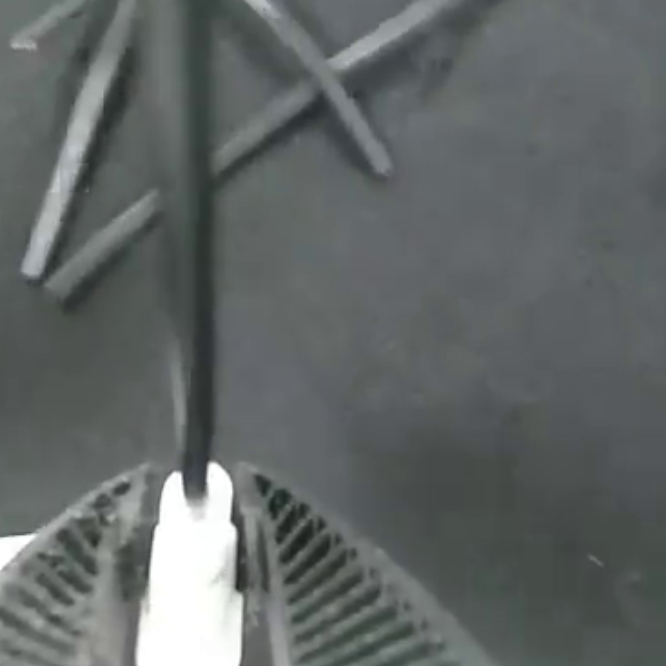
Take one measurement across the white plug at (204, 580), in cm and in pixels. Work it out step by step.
True size ≈ 1.3 cm
Edges: (150, 577), (235, 582)
Apparent size = sqrt((235 - 150)^2 + (582 - 577)^2) = 85 px
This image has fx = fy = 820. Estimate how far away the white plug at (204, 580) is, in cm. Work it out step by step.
Depth = focal length * true size / apparent size = 820 * 1.3 / 85 = 12.5 cm
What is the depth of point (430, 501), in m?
0.19
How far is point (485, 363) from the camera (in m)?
0.18
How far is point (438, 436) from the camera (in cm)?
18.6
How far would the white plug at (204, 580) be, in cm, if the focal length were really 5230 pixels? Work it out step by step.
Depth = focal length * true size / apparent size = 5230 * 1.3 / 85 = 80.0 cm
